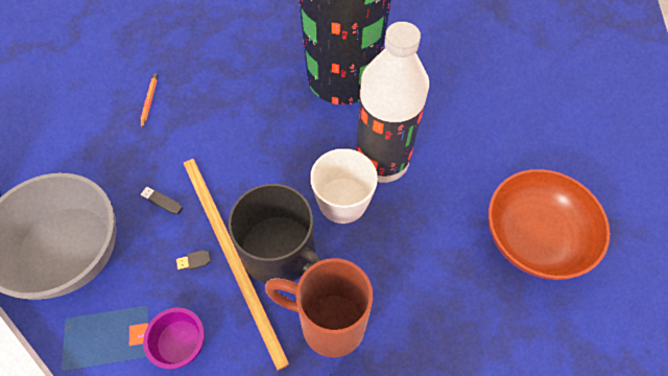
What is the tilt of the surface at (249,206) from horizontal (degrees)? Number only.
90
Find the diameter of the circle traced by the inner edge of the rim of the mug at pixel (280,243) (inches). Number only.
3.1
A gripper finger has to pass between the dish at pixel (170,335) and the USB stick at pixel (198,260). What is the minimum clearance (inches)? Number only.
2.0
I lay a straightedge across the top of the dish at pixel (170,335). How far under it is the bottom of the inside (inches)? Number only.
0.8
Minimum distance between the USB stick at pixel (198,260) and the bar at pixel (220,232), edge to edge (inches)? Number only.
0.6
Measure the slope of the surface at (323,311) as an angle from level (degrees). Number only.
0
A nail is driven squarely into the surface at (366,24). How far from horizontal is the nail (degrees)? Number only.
1
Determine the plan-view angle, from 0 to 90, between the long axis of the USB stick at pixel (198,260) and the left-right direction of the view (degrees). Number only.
15
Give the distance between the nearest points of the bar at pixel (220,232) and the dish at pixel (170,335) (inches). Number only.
2.0
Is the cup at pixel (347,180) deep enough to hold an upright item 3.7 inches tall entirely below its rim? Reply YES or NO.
NO
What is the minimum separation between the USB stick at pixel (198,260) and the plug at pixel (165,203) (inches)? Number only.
2.0
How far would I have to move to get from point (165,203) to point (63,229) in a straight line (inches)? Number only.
4.6
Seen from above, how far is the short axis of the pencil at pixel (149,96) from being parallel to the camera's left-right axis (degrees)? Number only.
3
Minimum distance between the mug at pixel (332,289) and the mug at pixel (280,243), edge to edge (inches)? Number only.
0.3
